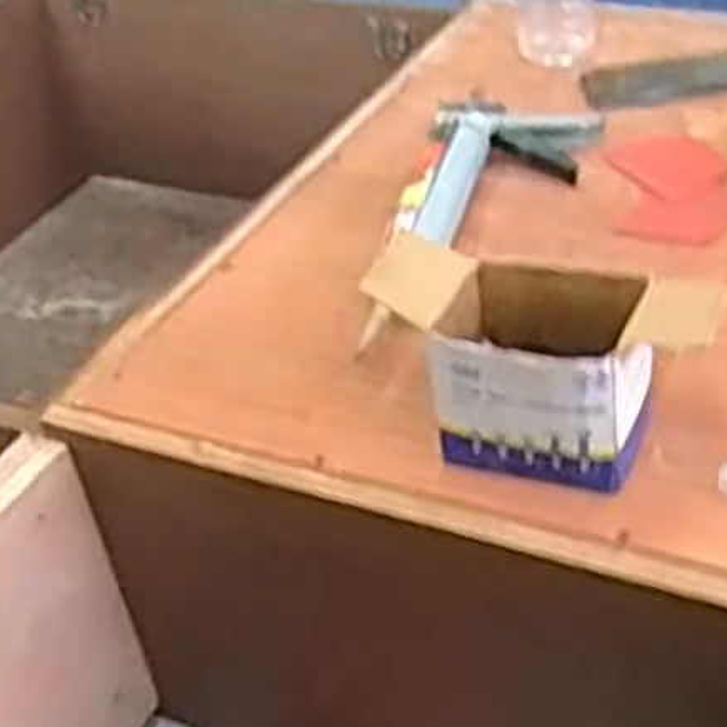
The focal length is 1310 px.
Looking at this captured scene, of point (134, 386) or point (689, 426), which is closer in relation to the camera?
point (689, 426)

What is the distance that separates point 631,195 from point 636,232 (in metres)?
0.050

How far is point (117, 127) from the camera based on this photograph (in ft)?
5.648

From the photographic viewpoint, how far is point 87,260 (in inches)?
68.15

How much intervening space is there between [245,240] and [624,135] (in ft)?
1.146

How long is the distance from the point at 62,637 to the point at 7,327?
0.707 metres

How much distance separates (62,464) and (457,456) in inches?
11.82

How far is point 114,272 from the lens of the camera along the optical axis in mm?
1697

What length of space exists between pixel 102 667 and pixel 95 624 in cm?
4.2

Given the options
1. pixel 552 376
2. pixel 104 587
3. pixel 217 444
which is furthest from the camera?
pixel 104 587

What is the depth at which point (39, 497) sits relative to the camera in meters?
0.949

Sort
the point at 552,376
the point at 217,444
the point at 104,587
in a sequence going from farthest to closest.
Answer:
the point at 104,587
the point at 217,444
the point at 552,376

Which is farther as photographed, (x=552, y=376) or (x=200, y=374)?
(x=200, y=374)

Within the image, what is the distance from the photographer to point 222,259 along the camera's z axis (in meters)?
1.096

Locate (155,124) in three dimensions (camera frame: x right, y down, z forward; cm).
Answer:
(-26.4, -30.4, 169.8)

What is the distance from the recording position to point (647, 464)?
2.751 feet

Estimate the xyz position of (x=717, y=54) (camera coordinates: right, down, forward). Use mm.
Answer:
(341, -298, 1260)

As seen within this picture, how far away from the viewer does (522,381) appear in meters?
0.793

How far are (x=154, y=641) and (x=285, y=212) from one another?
1.252 feet

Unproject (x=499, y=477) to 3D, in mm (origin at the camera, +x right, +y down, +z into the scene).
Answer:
(89, 74, 849)

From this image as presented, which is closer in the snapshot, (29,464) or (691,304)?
(691,304)

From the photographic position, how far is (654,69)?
1.262 meters

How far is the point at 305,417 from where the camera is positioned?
923 mm
